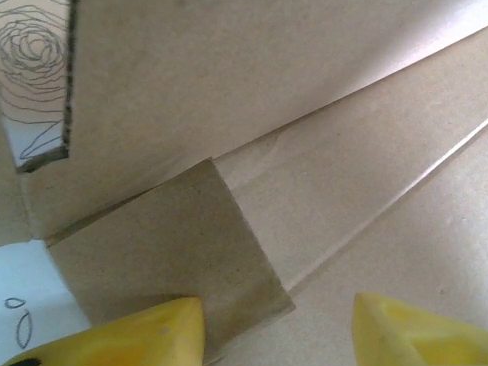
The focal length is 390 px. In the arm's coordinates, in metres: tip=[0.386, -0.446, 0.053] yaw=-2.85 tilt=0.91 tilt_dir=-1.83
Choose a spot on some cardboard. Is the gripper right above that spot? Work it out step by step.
Cardboard: pixel (180, 241)
Where the gripper would land: (263, 313)
Offset right in the image ≈ -0.017 m
Offset up in the image ≈ 0.020 m
Image right, in the arm's axes = (cos(yaw), sin(yaw)) = (cos(-2.85), sin(-2.85)) = (-0.958, -0.287)
Image up, in the arm's axes = (-sin(yaw), cos(yaw)) = (0.287, -0.958)
Move = offset right × image right + offset up × image up = -0.017 × (-0.958, -0.287) + 0.020 × (0.287, -0.958) = (0.022, -0.014) m
New position = tip + move = (0.386, -0.446) + (0.022, -0.014) = (0.408, -0.460) m
Distance to move = √(0.022² + (-0.014)²) = 0.026 m
Lined up (within 0.02 m)? 0.026 ≥ 0.02, so no
